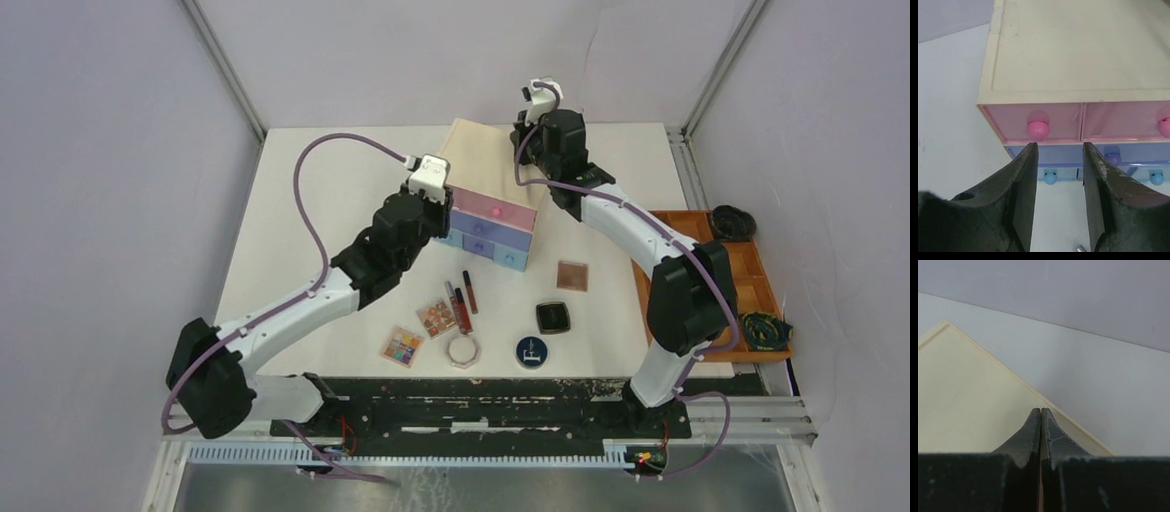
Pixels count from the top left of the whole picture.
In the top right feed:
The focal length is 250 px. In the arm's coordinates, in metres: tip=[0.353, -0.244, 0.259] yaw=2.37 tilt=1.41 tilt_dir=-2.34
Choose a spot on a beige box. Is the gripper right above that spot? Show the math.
Beige box: at (1136, 42)
Spot straight below the gripper: (1064, 213)
Offset right in the picture: about 0.063 m
Offset up in the picture: about 0.092 m
Picture right, in the arm's axes = (cos(yaw), sin(yaw)) = (cos(2.37), sin(2.37)) = (-0.717, 0.697)
Picture up, in the arm's axes = (-sin(yaw), cos(yaw)) = (-0.697, -0.717)
Move = offset right * picture right + offset up * picture up = 0.063 * (-0.717, 0.697) + 0.092 * (-0.697, -0.717) = (-0.109, -0.022) m
Goal = tip + move = (0.353, -0.244) + (-0.109, -0.022) = (0.244, -0.266) m
Length of the move = sqrt((-0.109)^2 + (-0.022)^2) = 0.111 m
Lined up (within 0.02 m)? 0.111 >= 0.02, so no
